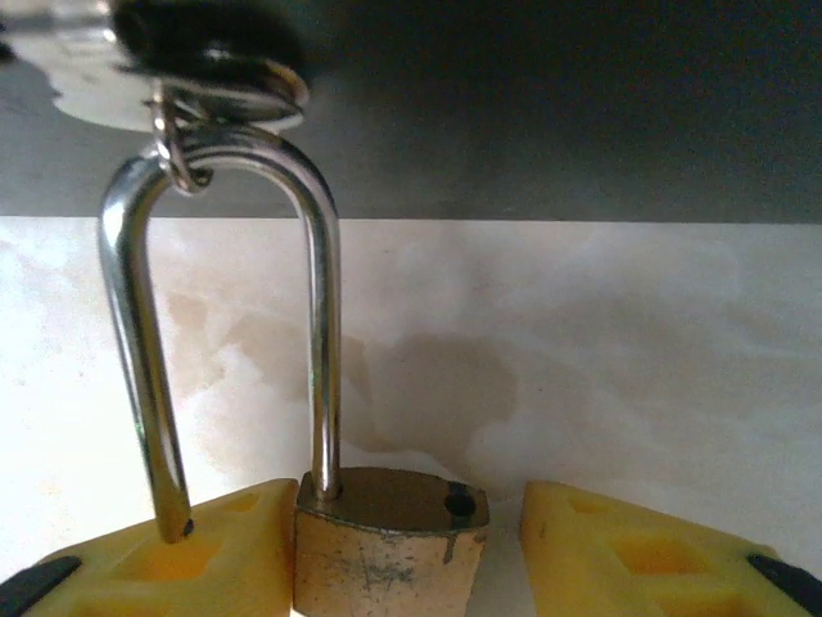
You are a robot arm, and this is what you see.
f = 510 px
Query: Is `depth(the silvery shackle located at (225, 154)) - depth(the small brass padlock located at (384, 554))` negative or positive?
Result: negative
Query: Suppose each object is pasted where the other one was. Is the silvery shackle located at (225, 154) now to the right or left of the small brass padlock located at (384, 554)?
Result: right
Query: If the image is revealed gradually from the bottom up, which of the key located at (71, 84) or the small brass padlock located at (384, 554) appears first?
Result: the small brass padlock
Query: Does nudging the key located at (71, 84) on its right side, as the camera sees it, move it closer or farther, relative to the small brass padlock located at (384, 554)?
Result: farther
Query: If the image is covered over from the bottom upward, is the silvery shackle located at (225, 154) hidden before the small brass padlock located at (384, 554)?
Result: no
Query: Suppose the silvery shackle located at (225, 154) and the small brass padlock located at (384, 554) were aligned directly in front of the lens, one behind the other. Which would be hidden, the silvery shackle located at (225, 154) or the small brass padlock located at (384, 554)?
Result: the small brass padlock
